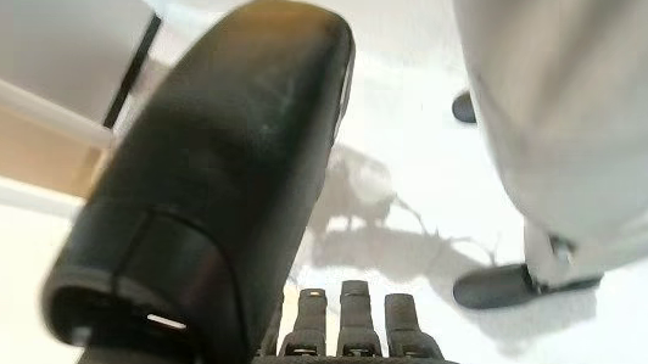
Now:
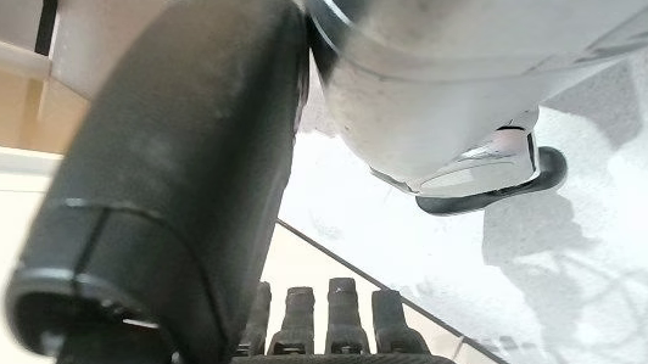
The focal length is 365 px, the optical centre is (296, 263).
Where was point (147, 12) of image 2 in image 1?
hidden
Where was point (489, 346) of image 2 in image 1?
out of view
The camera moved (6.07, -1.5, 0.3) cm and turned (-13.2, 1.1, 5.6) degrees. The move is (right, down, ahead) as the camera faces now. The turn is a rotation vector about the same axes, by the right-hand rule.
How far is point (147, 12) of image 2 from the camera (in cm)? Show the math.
In image 1: hidden, so can't triangulate
Depth by eye ≈ 84.5 cm
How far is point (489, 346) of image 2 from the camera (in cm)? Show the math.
In image 1: out of view, so can't triangulate
Depth by eye ≈ 62.1 cm
